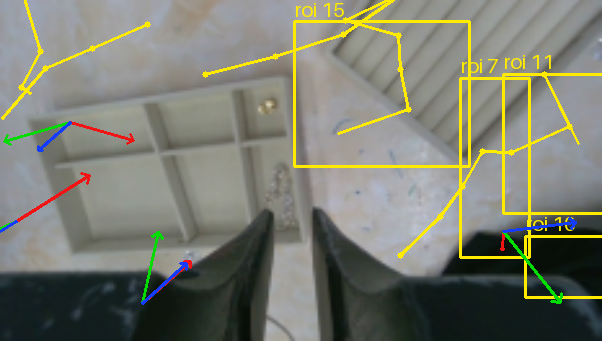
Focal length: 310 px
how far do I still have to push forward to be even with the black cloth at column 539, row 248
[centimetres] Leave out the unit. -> 2.2
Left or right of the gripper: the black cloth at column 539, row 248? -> right
